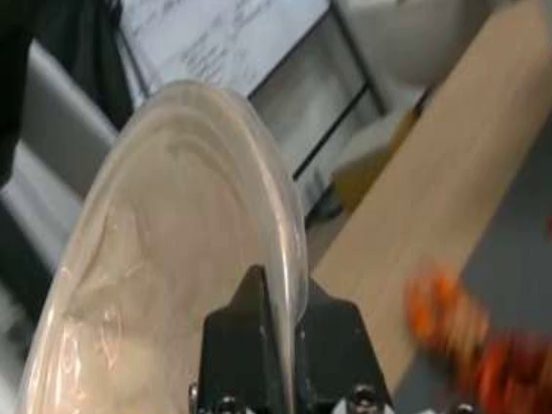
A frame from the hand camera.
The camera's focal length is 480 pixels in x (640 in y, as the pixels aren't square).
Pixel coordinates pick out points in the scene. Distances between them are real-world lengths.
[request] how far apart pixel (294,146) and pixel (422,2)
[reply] Approx. 127 centimeters.
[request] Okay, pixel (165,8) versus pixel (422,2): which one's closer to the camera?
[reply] Pixel (422,2).
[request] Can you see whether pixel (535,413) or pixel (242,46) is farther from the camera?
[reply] Pixel (242,46).
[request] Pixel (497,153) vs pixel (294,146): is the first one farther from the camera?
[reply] No.
